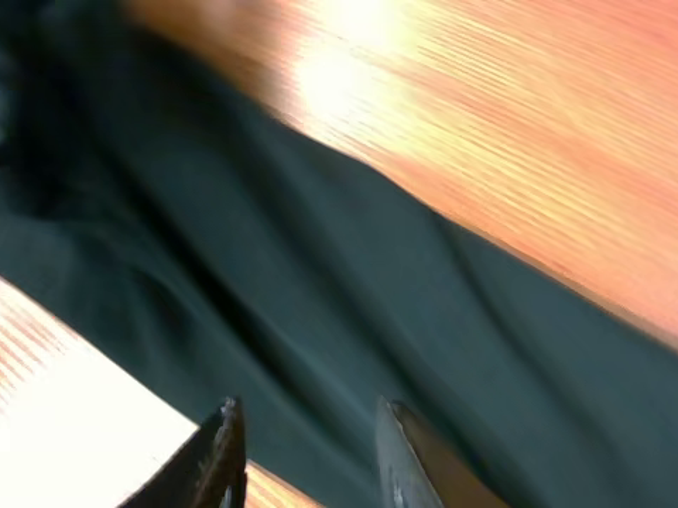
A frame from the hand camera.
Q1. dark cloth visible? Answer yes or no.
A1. Yes

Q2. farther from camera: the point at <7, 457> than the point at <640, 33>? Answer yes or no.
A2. Yes

